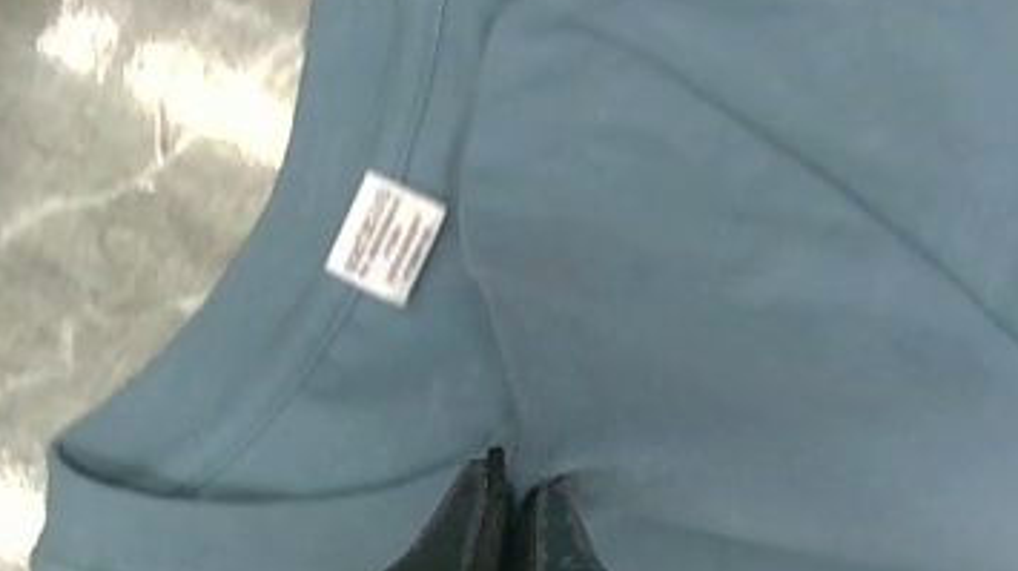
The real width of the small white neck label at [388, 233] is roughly 2 centimetres.
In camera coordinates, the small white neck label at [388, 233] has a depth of 26 centimetres.
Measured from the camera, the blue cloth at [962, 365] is 29 centimetres away.
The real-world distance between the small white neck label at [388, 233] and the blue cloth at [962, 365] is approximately 15 centimetres.
